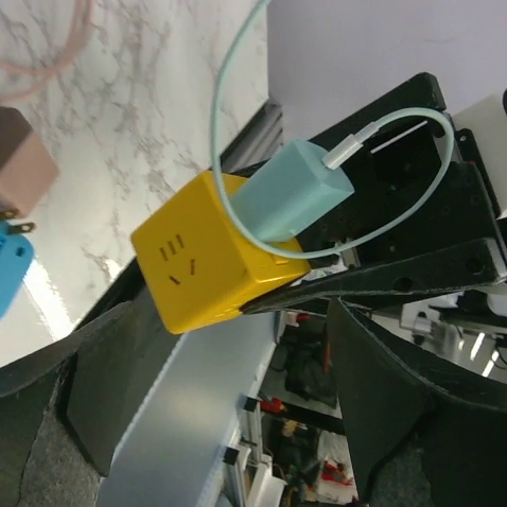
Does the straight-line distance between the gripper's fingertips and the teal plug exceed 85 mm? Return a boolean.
False

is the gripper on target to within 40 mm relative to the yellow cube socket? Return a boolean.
True

